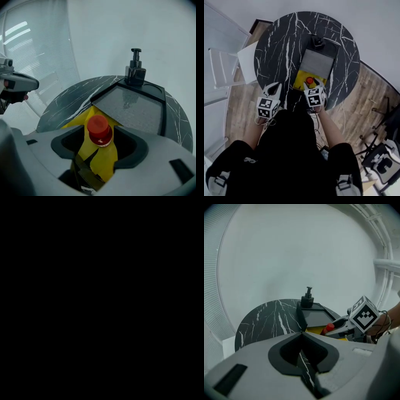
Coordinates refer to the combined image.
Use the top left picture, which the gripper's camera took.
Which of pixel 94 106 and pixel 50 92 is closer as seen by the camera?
pixel 94 106

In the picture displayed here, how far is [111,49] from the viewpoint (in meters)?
0.514

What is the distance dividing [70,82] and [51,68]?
41.5 cm

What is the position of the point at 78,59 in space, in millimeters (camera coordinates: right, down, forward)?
(-342, -649, 858)

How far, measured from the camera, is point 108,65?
0.650 m

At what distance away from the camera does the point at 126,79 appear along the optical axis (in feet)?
0.694

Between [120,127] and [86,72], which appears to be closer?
[120,127]

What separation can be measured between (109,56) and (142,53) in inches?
14.20

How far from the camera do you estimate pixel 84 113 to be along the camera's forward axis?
177mm

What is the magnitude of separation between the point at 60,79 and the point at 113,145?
1106mm

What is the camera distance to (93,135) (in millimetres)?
79

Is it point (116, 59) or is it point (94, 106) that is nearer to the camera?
point (94, 106)

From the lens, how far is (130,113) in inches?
5.27

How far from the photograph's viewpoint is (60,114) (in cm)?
23.1

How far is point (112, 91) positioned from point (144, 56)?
1.654ft

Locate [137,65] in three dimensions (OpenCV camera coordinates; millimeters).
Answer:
(142, -120, 168)

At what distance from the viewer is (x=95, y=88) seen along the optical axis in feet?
1.218
